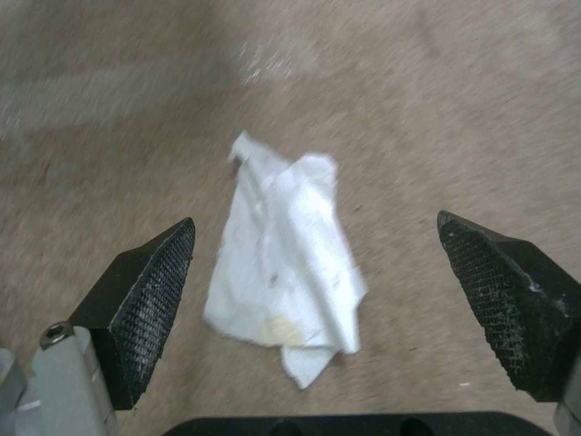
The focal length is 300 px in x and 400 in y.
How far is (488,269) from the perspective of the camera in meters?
0.10

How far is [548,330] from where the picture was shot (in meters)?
0.07

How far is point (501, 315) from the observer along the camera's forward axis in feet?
0.30

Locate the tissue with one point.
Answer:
(287, 266)

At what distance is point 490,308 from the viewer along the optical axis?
9.5cm

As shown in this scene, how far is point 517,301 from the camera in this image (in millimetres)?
84
